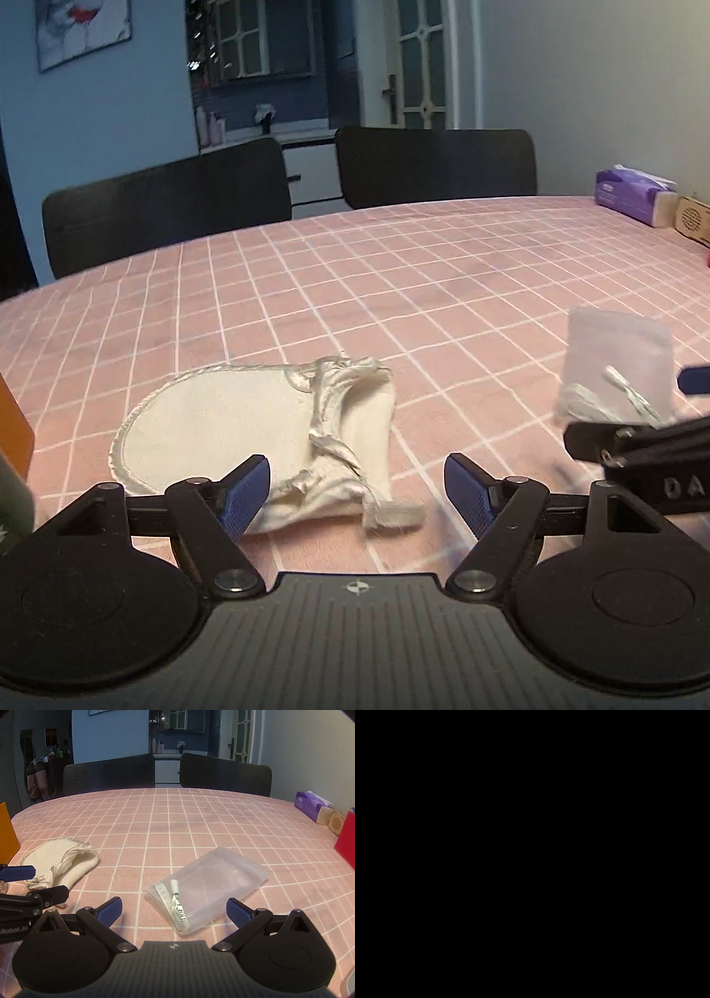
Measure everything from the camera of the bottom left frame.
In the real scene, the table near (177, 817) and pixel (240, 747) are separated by 143.3 cm, point to point.
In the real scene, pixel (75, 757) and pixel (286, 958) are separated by 210.0 cm, point to point.
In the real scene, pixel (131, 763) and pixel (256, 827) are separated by 49.1 cm, point to point.
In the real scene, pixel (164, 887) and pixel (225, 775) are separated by 56.1 cm, point to point.
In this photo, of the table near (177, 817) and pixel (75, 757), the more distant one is pixel (75, 757).
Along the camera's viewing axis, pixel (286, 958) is 4.6 cm out.
